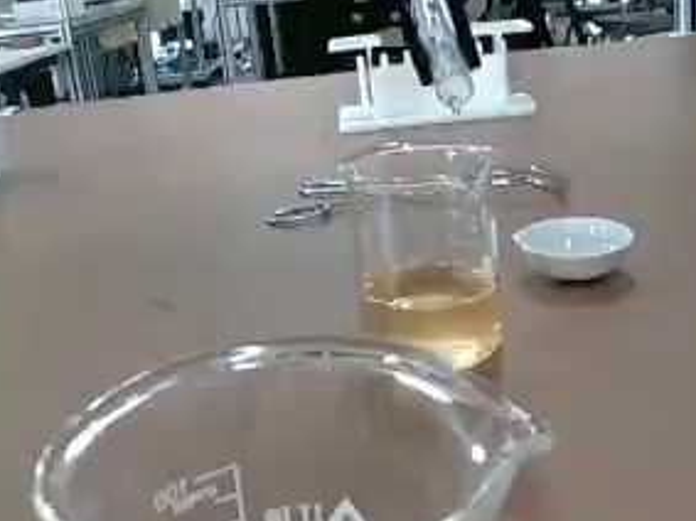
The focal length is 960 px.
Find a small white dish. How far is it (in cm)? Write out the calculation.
Location: (574, 246)
Endpoints: (520, 249), (628, 249)
Apparent span = 628 - 520 = 108 px
Physical span ≈ 6.0 cm
Distance from the camera = focal length * physical span / apparent span = 960 * 6.0 / 108 = 53.3 cm
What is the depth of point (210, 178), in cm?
91.3
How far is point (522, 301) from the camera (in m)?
0.538
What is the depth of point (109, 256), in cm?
70.8
